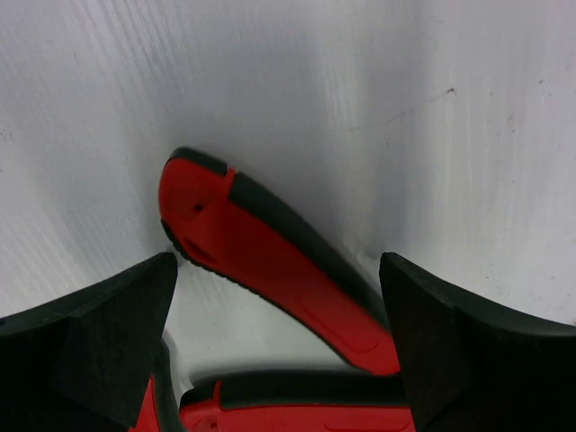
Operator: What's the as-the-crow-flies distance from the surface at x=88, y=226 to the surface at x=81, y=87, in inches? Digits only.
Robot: 2.2
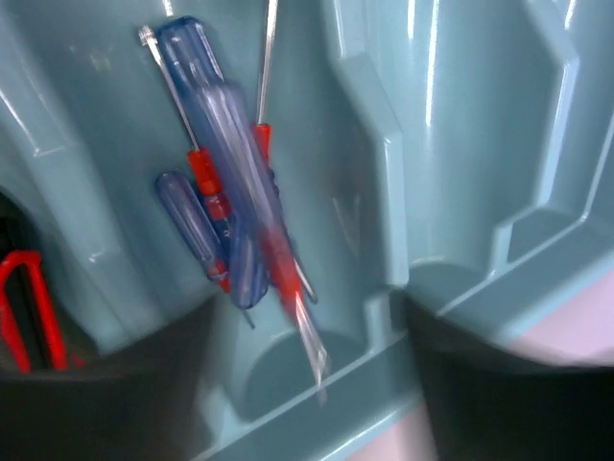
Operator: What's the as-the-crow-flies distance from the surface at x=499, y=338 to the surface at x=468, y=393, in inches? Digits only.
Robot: 9.7
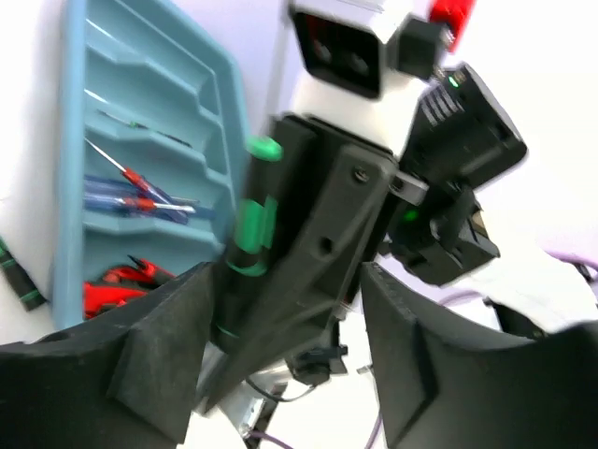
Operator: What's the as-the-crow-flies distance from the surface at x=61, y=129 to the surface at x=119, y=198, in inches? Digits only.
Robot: 4.3
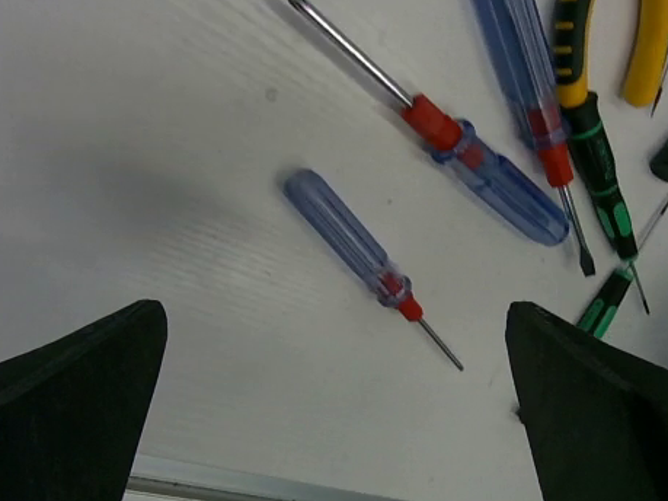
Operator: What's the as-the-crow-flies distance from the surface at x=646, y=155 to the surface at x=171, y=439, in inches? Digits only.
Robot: 10.2
